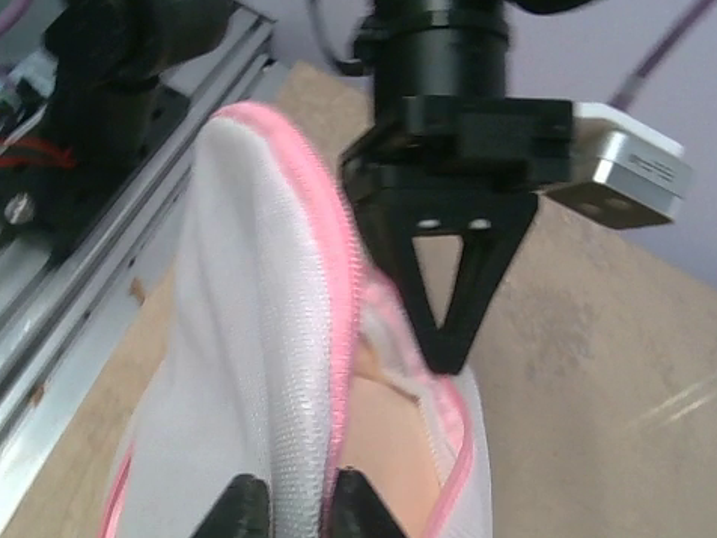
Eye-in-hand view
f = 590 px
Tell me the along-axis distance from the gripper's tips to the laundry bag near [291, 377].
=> About 6 mm.
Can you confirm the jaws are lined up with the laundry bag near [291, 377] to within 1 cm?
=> No.
